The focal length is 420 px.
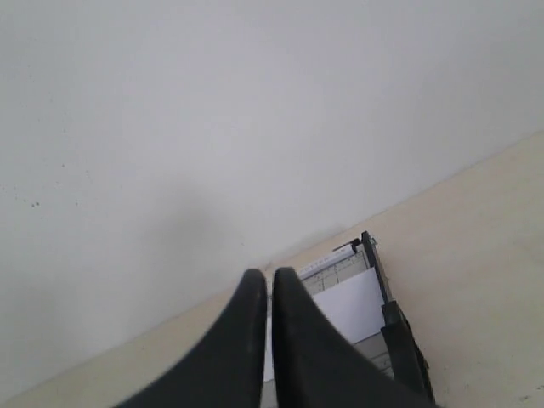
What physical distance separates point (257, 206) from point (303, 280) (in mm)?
174

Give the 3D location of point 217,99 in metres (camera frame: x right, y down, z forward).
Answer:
(-0.082, -0.132, 0.638)

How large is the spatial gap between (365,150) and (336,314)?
0.942 ft

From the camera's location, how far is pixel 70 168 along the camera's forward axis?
69.7cm

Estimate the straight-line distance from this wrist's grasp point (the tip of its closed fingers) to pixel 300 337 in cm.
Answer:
4.0

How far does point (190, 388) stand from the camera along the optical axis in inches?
2.50

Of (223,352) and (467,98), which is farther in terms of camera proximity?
(467,98)

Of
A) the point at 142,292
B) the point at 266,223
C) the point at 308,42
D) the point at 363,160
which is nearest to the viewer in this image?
the point at 308,42

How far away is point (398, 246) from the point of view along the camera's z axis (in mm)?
587

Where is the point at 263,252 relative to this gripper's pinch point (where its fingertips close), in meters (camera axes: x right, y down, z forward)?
(-0.013, 0.087, 0.624)

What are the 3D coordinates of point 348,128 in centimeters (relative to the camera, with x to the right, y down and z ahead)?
(12.0, -8.8, 64.6)

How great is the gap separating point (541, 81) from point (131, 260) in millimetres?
718

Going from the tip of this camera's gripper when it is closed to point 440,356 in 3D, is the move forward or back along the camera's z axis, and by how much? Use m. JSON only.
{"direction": "forward", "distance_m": 0.268}

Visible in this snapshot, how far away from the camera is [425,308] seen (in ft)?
1.49

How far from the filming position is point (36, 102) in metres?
0.65

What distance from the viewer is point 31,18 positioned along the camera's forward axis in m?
0.61

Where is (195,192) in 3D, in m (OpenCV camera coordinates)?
(-0.126, 0.011, 0.703)

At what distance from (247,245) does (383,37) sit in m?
0.40

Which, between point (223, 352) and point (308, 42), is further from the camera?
point (308, 42)

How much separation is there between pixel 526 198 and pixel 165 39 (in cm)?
52.4

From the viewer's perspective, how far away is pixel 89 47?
2.025ft

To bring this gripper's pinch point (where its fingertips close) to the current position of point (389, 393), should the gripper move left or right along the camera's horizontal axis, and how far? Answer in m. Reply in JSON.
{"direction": "right", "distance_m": 0.018}

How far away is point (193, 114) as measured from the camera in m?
0.65

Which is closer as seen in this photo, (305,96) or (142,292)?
(305,96)

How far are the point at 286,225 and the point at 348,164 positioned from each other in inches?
5.88

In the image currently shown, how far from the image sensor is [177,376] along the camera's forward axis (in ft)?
0.22

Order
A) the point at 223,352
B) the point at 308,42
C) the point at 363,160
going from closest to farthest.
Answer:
the point at 223,352 < the point at 308,42 < the point at 363,160
